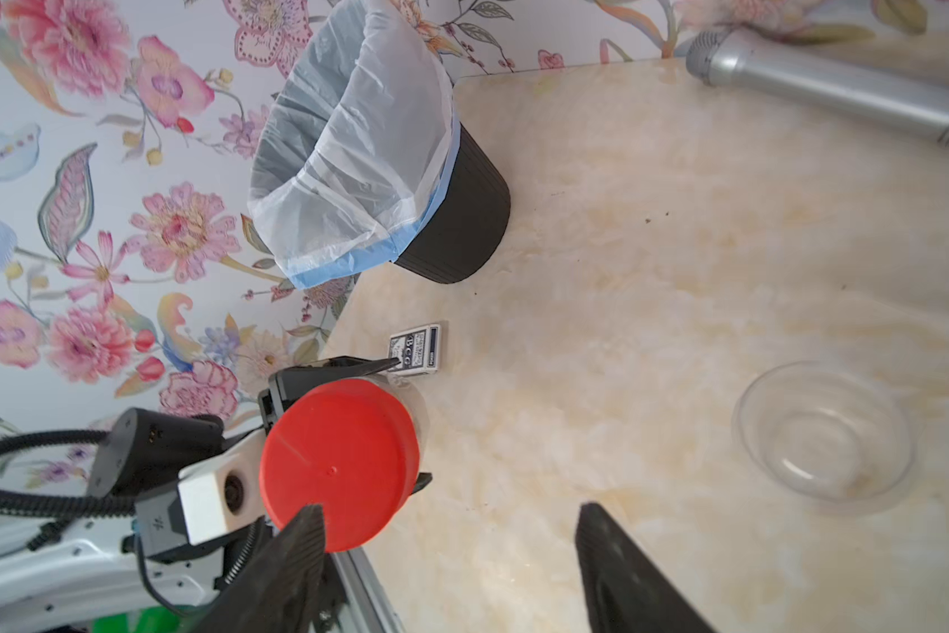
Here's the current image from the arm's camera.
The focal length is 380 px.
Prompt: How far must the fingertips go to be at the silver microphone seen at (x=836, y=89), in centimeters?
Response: 43.1 centimeters.

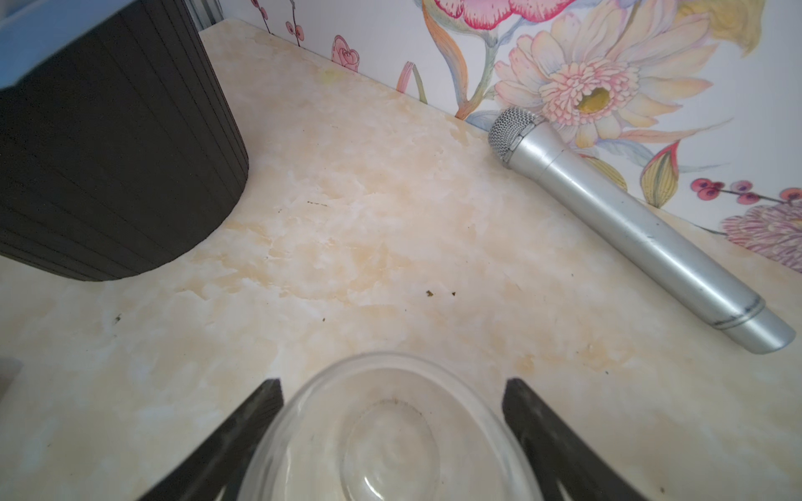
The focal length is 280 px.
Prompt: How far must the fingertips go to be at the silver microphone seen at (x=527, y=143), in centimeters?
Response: 22.4 centimeters.

